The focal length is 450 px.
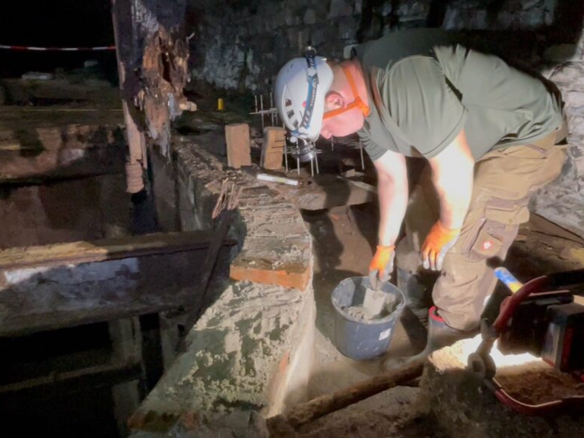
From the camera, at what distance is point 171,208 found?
4.39 m

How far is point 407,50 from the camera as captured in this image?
6.17 ft

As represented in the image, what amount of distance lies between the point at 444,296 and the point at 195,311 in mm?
1413

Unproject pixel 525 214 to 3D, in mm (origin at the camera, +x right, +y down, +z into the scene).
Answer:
(1232, -22, 2409)

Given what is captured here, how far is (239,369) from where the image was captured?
1.50m

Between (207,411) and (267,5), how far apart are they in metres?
6.24

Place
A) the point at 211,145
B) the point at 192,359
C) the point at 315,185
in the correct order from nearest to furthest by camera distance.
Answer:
the point at 192,359 < the point at 315,185 < the point at 211,145

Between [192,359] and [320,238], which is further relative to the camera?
[320,238]

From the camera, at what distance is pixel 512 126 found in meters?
2.11

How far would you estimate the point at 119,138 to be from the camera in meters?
4.46

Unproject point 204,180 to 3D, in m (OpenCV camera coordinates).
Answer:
(-0.63, -0.27, 3.24)

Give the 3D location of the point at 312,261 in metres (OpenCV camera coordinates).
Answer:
(0.09, 0.20, 2.15)

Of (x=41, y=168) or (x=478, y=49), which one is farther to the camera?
(x=41, y=168)

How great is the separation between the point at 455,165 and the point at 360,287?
1.10 m

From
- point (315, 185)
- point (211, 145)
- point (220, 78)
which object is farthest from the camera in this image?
point (220, 78)

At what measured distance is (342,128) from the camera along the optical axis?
6.61ft

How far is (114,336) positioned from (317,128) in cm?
332

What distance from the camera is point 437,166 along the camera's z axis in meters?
1.86

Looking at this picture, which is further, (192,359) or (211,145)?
(211,145)

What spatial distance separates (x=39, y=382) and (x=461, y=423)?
3248mm

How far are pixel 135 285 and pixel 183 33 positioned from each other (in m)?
2.01

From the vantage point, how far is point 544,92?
2.12m

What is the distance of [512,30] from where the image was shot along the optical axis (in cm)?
318
